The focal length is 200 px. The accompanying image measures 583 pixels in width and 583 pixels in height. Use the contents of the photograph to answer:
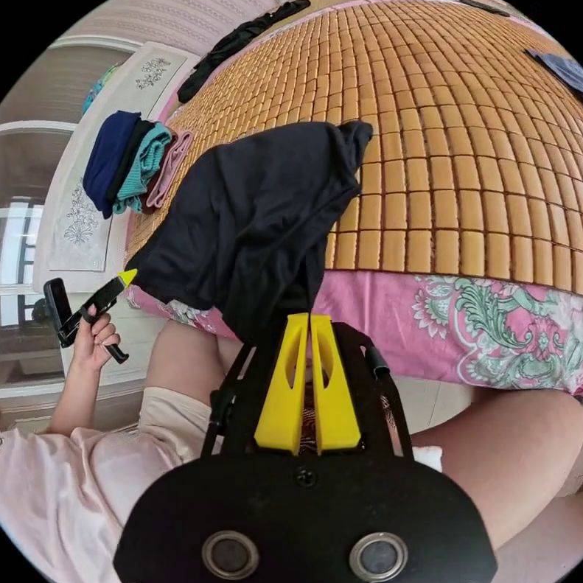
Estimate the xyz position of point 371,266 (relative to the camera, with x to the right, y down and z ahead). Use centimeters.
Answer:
(7.3, -2.4, 17.8)

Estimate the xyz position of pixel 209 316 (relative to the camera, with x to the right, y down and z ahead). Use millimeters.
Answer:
(-144, 41, 344)

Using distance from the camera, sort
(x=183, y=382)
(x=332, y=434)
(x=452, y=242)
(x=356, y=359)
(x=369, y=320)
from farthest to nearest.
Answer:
(x=183, y=382) > (x=369, y=320) > (x=452, y=242) > (x=356, y=359) > (x=332, y=434)

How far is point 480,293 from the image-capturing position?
4.83 inches

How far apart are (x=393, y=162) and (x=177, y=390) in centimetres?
47.9

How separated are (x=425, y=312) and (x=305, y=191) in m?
0.16

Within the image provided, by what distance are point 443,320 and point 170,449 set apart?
0.37 m

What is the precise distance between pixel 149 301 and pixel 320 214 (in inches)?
24.15

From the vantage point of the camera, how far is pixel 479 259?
12.2 centimetres

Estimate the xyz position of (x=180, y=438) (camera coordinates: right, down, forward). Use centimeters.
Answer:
(-17.7, 22.1, 24.0)

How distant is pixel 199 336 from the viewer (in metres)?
0.46

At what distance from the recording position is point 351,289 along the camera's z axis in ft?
0.63

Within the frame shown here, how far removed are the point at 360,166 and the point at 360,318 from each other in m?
0.16

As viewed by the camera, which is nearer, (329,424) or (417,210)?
(329,424)

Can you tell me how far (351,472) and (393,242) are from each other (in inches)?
6.87

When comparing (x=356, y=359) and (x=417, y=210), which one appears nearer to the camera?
(x=356, y=359)

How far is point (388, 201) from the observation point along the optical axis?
0.17 metres

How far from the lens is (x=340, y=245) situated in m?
0.20

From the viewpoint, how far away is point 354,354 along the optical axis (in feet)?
0.27

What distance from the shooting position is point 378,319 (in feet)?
0.57

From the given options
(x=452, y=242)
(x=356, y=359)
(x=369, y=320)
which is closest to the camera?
(x=356, y=359)

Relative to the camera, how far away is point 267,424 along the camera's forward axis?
5.8 centimetres

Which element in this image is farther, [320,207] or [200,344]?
[200,344]
